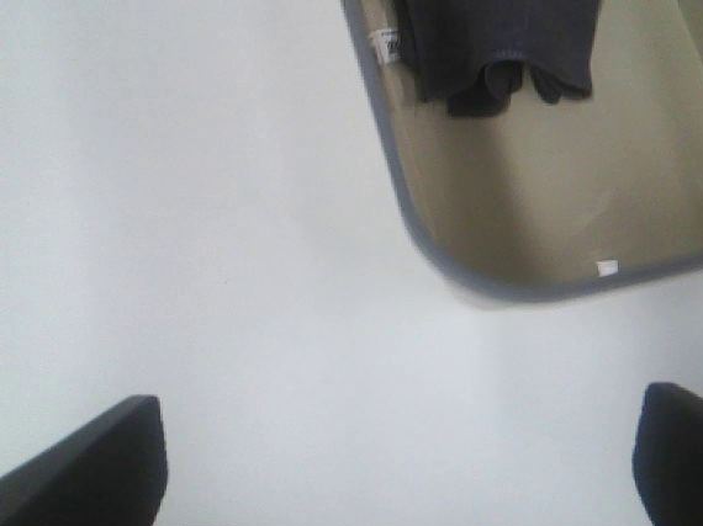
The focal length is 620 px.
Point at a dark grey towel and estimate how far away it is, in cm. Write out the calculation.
Pixel: (500, 51)
Opposite edges: (400, 59), (590, 59)
Span in pixels = 590 - 400 = 190 px
True span: about 13.0 cm
Distance = focal length * true span / span in pixels = 620 * 13.0 / 190 = 42.4 cm
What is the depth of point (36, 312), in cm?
43.5
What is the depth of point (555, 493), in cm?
40.2
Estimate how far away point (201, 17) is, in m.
0.459
